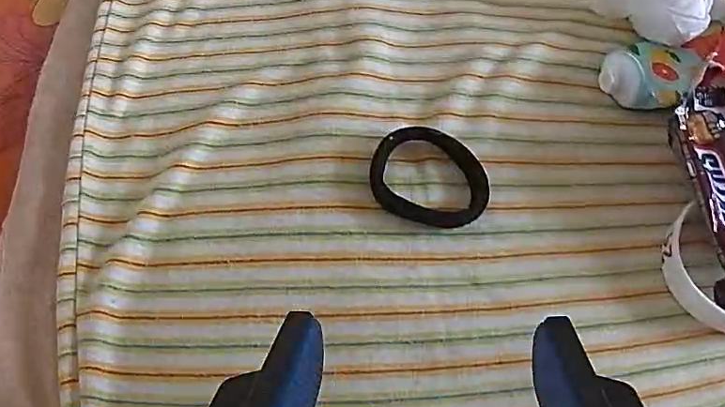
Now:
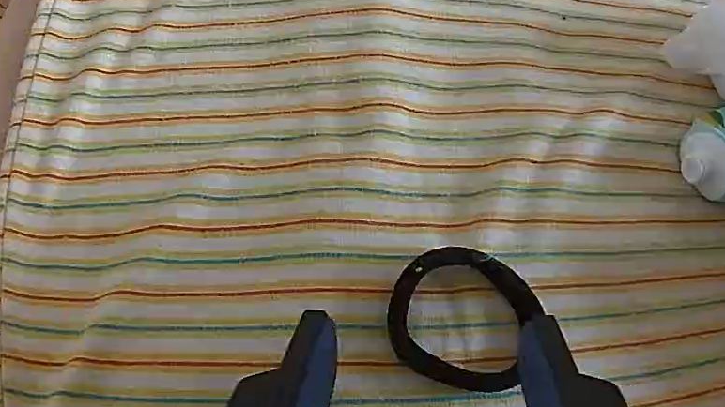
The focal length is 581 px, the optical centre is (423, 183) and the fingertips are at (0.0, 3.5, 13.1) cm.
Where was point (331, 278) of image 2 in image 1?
[330, 151]
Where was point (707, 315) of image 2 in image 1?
[626, 192]
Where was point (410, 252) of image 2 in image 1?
[385, 132]
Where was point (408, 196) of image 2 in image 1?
[386, 99]
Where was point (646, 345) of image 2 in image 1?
[573, 209]
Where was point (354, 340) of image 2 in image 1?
[345, 191]
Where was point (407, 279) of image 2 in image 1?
[383, 148]
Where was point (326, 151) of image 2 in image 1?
[326, 70]
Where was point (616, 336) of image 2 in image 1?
[548, 200]
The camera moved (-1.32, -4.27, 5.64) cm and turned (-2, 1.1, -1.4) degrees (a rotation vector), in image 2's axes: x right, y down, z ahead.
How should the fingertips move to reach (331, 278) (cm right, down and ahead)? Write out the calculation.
Same point in image 1: (330, 151)
Lens distortion: small
With the camera's turn undone = (330, 151) rotated by (2, -1.1, 1.4) degrees = (319, 128)
Parallax in y = 128 − 278 = -150 px
Pixels from centre = 128 − 183 = -55 px
Depth = (focal length × move down − pixels from centre × move ahead) / parallax = (581 × (-4.27) − (-55) × 5.64) / (-150) = (-2480.87 − (-310.2)) / (-150) = -2170.67 / (-150) = 14.5 cm
Right of the camera = (x − centre x) × depth / focal length = (331 − 423) × 14.5 / 581 = -2.3 cm
Down from the camera = (y − centre y) × depth / focal length = (278 − 183) × 14.5 / 581 = 2.4 cm
Offset = (right, down, depth) − fingertips = (-2.3, 2.4, 14.5) − (0.0, 3.5, 13.1) = (-2.3, -1.1, 1.4) cm
Between the fingers? no
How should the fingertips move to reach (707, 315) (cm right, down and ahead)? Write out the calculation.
Same point in image 1: (626, 192)
Lens distortion: too large to triangulate
Depth ≈ 15.8 cm
Right of the camera ≈ 8.6 cm
Down from the camera ≈ 4.0 cm
Offset = (right, down, depth) − fingertips = (8.6, 4.0, 15.8) − (0.0, 3.5, 13.1) = (8.6, 0.5, 2.7) cm
Between the fingers? no
